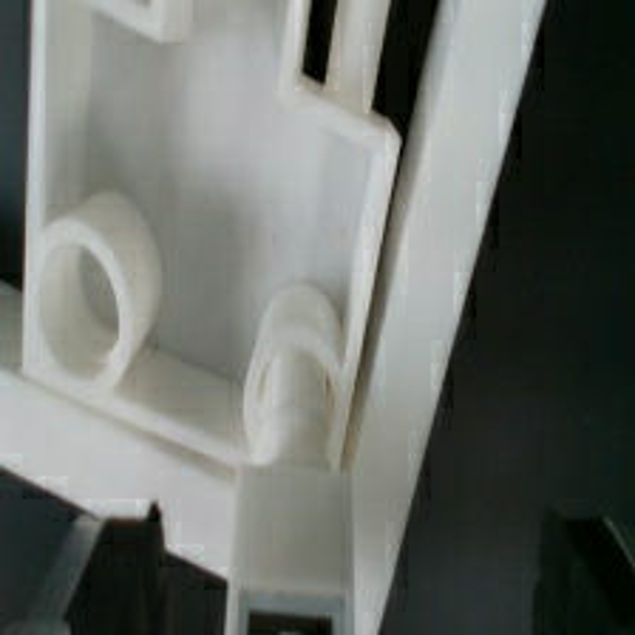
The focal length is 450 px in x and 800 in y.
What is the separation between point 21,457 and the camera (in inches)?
5.69

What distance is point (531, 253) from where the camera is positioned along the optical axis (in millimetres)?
160

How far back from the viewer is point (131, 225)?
15.0 cm

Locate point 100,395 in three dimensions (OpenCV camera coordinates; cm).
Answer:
(-7.1, 1.5, 14.3)

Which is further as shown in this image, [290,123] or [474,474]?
[474,474]

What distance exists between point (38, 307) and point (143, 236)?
0.033 metres

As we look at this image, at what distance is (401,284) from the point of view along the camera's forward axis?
13.4cm

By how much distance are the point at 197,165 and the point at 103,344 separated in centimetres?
4.8

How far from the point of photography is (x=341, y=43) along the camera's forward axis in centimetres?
13.4

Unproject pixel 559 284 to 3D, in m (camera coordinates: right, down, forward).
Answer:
(0.085, -0.006, 0.162)

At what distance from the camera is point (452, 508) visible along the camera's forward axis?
180mm

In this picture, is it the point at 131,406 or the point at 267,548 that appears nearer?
the point at 267,548

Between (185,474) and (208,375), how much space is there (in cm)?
2.8

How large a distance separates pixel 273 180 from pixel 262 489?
64 mm

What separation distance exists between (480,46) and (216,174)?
0.286 ft

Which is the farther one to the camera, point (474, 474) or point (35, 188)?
point (474, 474)

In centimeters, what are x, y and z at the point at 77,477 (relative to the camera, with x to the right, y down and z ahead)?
(-7.9, 3.0, 14.5)

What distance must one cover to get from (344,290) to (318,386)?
0.031m

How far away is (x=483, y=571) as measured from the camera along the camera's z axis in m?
0.186

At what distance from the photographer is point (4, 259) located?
6.41 inches

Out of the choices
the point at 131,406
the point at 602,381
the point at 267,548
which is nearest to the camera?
the point at 267,548

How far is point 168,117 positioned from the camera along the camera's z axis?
15.2cm

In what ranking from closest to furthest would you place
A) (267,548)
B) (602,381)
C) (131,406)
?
(267,548), (131,406), (602,381)
